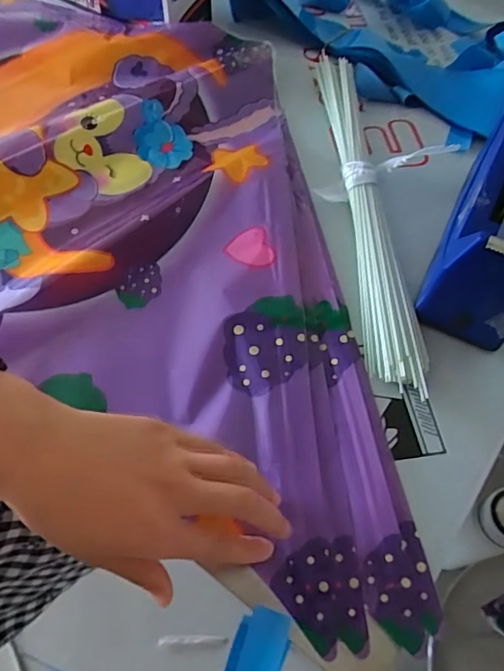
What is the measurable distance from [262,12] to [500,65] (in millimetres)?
279

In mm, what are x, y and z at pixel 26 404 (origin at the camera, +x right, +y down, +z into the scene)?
(-114, 35, 262)

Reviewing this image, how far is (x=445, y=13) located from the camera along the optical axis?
0.629 meters

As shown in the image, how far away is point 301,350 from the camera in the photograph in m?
0.389

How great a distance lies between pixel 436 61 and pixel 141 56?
0.336m

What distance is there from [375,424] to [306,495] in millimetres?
74

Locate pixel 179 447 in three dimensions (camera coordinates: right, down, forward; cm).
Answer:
(-4.1, 6.5, 29.9)

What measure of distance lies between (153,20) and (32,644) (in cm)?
78.3

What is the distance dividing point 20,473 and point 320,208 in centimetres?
33.5

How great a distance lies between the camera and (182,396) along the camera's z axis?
37.9cm

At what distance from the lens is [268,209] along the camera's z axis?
1.475 feet

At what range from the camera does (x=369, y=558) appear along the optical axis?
12.67 inches

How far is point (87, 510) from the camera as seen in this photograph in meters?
0.258

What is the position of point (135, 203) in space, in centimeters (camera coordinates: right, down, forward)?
(-10.3, -11.7, 45.8)

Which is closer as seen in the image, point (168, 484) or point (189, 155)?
point (168, 484)

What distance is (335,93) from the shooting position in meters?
0.553

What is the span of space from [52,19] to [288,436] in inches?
20.72

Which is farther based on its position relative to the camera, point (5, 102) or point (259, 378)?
point (5, 102)

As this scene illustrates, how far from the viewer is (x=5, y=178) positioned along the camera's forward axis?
0.459 meters

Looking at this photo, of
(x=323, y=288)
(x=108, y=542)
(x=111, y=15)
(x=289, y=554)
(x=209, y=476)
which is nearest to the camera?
(x=108, y=542)

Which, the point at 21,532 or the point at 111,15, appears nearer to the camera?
the point at 21,532

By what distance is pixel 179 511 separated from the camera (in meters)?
0.279

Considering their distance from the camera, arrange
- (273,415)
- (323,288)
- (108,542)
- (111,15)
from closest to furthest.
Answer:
(108,542) < (273,415) < (323,288) < (111,15)
